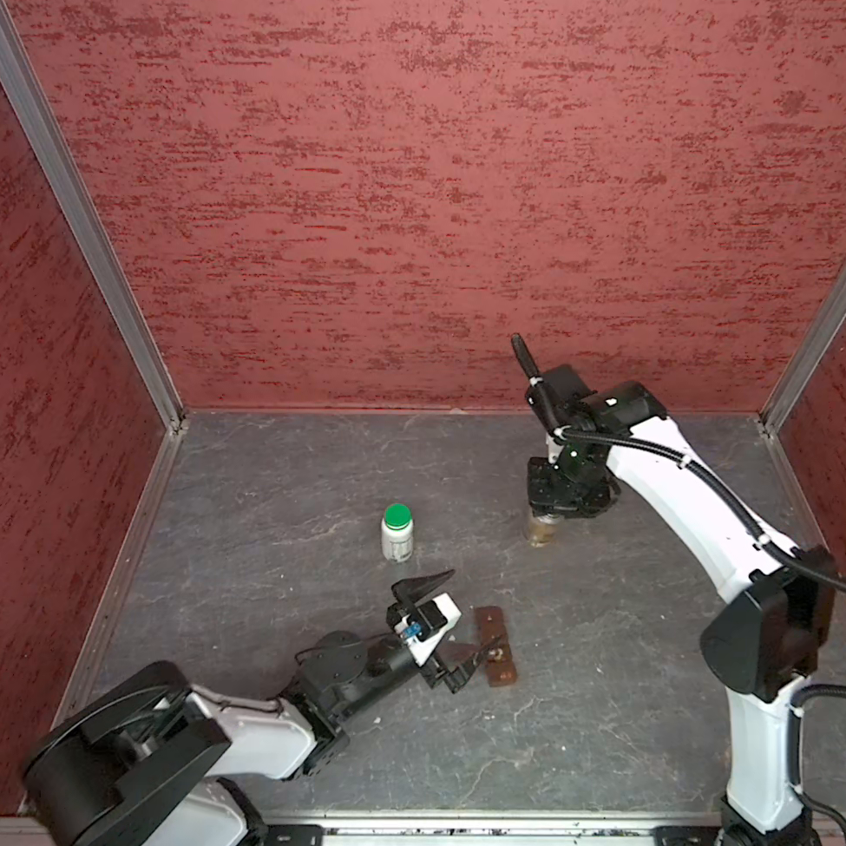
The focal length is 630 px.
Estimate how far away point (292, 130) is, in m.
0.849
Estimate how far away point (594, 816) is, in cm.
81.1
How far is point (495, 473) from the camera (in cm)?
115.5
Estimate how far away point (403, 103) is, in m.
0.824
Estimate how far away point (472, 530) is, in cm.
106.8
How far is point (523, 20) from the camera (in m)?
0.750
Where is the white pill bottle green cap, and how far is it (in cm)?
(397, 523), 95.7 cm
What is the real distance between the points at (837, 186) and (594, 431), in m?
0.640
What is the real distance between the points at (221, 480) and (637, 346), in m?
0.791
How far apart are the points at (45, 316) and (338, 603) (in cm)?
59.1
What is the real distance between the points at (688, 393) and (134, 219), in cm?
102.0
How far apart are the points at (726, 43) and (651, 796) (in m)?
0.946
